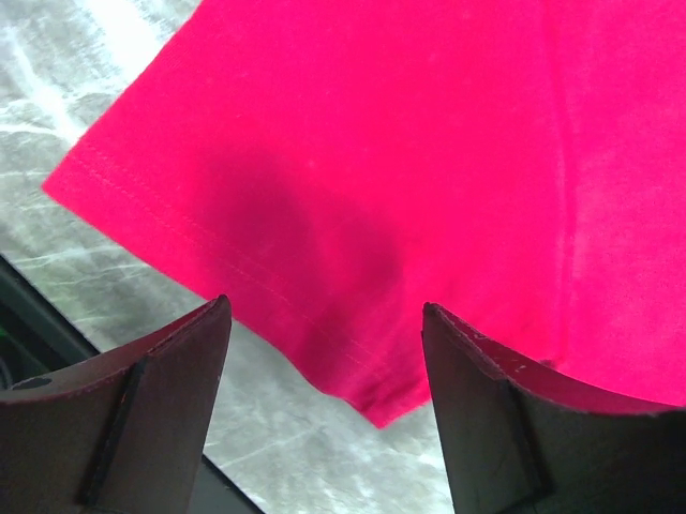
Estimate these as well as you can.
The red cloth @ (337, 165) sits 2.1 inches from the gripper's fingertips.
